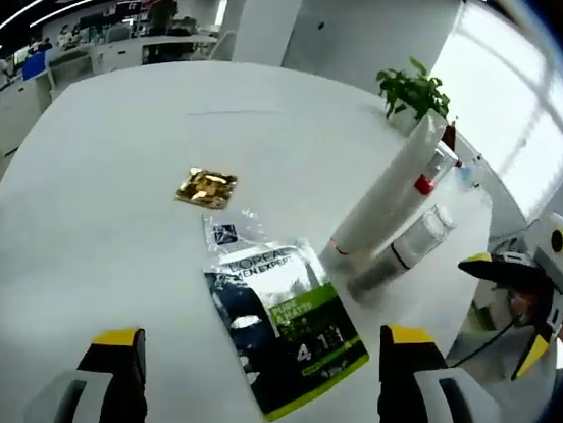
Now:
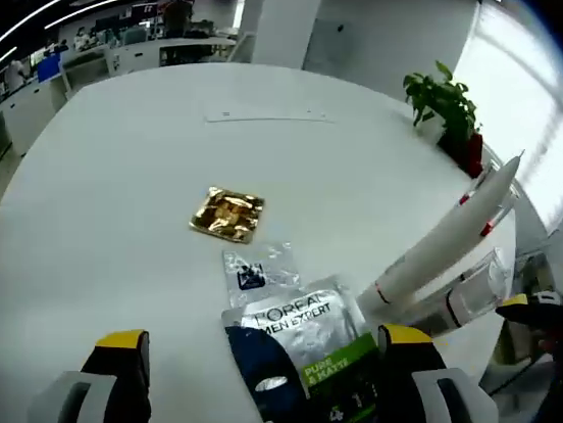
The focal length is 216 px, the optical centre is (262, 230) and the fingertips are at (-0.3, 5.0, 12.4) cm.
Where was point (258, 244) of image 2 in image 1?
[232, 210]
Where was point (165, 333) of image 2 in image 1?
[154, 290]
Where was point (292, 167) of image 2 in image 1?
[262, 151]
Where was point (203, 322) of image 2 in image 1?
[185, 274]
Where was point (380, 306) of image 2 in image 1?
[338, 259]
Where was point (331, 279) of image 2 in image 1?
[293, 237]
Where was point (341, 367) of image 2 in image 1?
[305, 309]
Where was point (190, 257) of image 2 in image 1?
[173, 225]
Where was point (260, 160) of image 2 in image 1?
[235, 146]
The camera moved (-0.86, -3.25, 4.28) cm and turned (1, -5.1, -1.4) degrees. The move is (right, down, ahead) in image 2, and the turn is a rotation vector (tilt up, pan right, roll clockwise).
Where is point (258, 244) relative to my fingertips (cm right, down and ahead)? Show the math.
Same point in image 1: (232, 210)
Lens distortion: small
Corrected for the turn = (232, 210) rotated by (-1, 5.1, 1.4) degrees = (252, 213)
Parallax in y = 213 - 244 = -31 px
Pixels from centre = 213 - 230 = -17 px
Depth = (focal length · move down - pixels from centre · move ahead) / parallax = (216 · (-3.25) - (-17) · 4.28) / (-31) = (-702 - (-72.76)) / (-31) = -629.24 / (-31) = 20.3 cm
Right of the camera = (x - centre x) · depth / focal length = (258 - 262) · 20.3 / 216 = -0.4 cm
Down from the camera = (y - centre y) · depth / focal length = (244 - 230) · 20.3 / 216 = 1.3 cm
Offset = (right, down, depth) - fingertips = (-0.4, 1.3, 20.3) - (-0.3, 5.0, 12.4) = (-0.1, -3.7, 7.9) cm
Between the fingers? no
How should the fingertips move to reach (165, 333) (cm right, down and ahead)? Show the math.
Same point in image 1: (154, 290)
Lens distortion: too large to triangulate
Depth ≈ 14.3 cm
Right of the camera ≈ -7.6 cm
Down from the camera ≈ 8.0 cm
Offset = (right, down, depth) - fingertips = (-7.6, 8.0, 14.3) - (-0.3, 5.0, 12.4) = (-7.3, 3.0, 1.9) cm
Between the fingers? no
